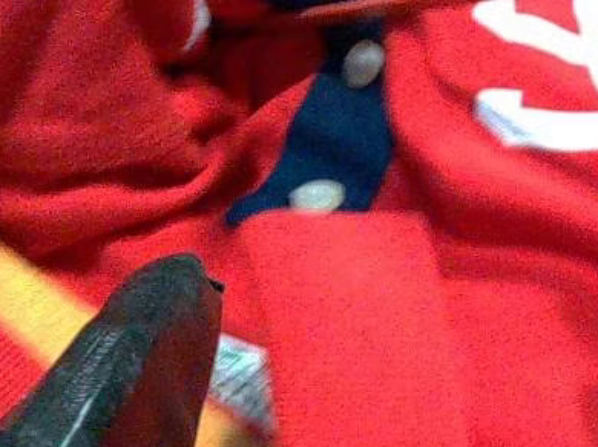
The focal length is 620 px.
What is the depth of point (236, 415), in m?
0.120
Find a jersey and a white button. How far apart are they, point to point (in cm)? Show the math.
Jersey: pixel (427, 225), depth: about 15.5 cm
White button: pixel (321, 195), depth: about 15.6 cm
Gap in the image plane: about 2.8 cm
Depth gap = 15.6 - 15.5 = 0.1 cm
Distance = sqrt(gap in the image plane^2 + depth gap^2) = sqrt(2.8^2 + 0.1^2) = 2.8 cm
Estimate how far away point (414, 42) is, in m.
0.169
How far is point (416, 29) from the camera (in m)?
0.170
